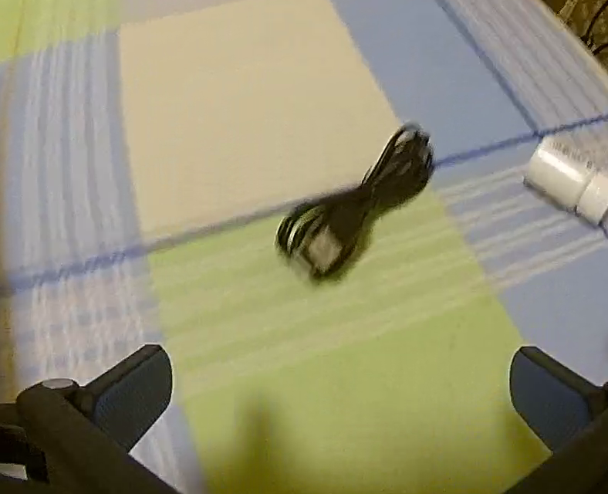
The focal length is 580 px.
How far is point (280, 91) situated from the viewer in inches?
12.70

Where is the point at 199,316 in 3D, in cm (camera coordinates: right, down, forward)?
(-4.6, 3.1, 25.2)

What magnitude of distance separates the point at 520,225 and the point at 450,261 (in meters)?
0.04

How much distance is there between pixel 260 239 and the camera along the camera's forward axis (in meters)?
0.27

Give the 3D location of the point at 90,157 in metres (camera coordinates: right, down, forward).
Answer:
(-0.117, -0.047, 0.297)

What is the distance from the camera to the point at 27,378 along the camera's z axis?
0.23 metres

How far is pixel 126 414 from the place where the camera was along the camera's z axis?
0.375 ft

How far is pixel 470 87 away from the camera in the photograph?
326mm

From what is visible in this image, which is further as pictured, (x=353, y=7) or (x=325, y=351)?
(x=353, y=7)

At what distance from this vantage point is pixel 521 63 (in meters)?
0.34

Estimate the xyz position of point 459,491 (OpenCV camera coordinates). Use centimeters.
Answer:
(6.0, 9.8, 20.9)

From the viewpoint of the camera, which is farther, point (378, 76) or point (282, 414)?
point (378, 76)

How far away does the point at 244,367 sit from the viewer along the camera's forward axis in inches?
9.42

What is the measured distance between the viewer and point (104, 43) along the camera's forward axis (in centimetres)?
34.7

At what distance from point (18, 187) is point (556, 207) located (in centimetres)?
29.0

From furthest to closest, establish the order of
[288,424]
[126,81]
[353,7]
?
[353,7] > [126,81] > [288,424]

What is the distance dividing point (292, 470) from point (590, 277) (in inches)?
6.63

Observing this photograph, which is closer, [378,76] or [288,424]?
[288,424]

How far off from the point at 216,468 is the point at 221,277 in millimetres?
87

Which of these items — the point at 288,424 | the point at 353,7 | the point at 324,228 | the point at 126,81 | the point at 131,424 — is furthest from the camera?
the point at 353,7

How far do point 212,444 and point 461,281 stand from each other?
133 millimetres

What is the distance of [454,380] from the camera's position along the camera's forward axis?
9.25 inches

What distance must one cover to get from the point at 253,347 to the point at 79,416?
160 millimetres
